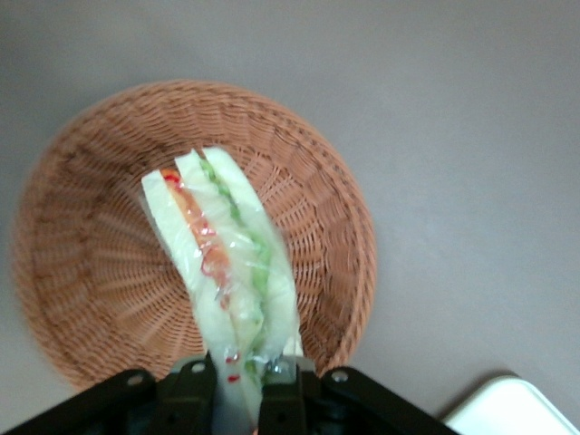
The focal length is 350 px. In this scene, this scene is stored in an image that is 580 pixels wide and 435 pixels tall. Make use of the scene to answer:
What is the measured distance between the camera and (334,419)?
0.346ft

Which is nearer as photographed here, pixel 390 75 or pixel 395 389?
pixel 390 75

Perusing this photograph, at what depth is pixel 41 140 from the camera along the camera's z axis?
0.323 meters

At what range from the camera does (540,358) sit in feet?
1.155

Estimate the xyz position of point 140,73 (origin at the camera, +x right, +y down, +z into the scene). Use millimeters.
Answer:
(-137, -133, 314)

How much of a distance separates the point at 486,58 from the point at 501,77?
0.022 m

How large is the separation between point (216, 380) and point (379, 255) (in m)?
0.252

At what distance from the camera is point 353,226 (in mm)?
281

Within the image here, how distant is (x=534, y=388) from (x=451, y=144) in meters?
0.259

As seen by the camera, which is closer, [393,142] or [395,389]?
[393,142]

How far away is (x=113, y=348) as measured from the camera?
0.325 meters

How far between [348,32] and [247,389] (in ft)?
0.993

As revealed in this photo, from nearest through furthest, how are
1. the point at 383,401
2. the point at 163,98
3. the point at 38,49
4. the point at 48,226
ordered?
the point at 383,401 → the point at 163,98 → the point at 48,226 → the point at 38,49

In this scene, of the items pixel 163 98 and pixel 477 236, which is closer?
pixel 163 98

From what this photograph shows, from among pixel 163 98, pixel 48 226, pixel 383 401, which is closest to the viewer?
pixel 383 401

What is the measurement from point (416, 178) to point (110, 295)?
0.306 metres

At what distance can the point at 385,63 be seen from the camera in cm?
31.2

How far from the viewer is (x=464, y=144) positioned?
32.2 cm

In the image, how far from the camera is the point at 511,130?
320mm

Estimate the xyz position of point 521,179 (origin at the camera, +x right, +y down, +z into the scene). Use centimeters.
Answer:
(21.4, -4.0, 32.6)

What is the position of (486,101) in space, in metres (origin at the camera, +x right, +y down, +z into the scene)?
(0.175, -0.109, 0.316)

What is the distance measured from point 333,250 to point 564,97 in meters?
0.250

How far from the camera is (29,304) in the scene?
0.940 feet
